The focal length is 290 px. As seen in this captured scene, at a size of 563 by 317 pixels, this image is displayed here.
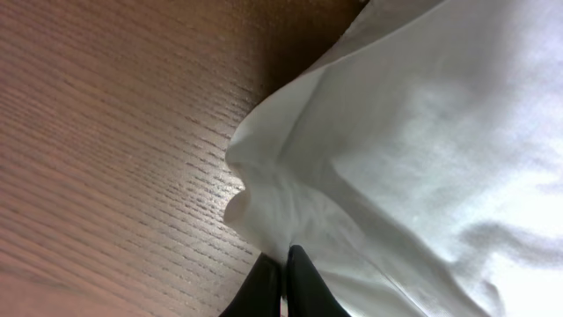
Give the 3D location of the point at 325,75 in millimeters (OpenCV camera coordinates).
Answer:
(16, -32, 109)

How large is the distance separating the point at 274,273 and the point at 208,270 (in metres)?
0.076

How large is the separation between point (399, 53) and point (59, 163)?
0.152 metres

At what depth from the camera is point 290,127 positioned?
0.116m

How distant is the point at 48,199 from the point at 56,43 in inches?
2.82

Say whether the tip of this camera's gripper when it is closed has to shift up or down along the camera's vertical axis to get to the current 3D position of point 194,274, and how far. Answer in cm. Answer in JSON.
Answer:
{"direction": "down", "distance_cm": 2.3}

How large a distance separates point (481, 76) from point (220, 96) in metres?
0.099

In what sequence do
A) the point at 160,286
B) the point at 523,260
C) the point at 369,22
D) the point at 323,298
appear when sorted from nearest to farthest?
the point at 323,298
the point at 369,22
the point at 523,260
the point at 160,286

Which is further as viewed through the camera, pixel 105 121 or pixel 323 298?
pixel 105 121

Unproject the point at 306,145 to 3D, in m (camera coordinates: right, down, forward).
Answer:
(0.009, -0.005, 0.117)

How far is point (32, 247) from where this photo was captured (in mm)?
143

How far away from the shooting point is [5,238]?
142 millimetres

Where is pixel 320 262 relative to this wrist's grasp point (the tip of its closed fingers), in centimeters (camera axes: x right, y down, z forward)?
(1.8, 1.4, 3.5)

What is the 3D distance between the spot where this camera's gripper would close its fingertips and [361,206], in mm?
45

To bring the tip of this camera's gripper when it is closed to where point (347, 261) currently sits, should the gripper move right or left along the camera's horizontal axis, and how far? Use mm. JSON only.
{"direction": "right", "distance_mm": 30}

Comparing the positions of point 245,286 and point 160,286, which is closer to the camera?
point 245,286

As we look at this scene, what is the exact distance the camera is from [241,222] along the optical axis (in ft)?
0.422

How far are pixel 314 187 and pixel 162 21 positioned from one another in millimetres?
89

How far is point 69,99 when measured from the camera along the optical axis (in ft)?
0.393

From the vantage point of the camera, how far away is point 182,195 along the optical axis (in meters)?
0.129

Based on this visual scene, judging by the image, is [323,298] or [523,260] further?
[523,260]

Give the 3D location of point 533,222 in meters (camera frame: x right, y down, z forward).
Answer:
(0.104, 0.027, 0.118)

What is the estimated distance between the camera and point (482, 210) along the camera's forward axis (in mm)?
118

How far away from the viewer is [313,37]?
0.351 feet

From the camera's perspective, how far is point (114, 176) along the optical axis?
129mm

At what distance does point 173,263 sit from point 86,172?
59mm

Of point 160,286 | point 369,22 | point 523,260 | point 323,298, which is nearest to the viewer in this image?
point 323,298
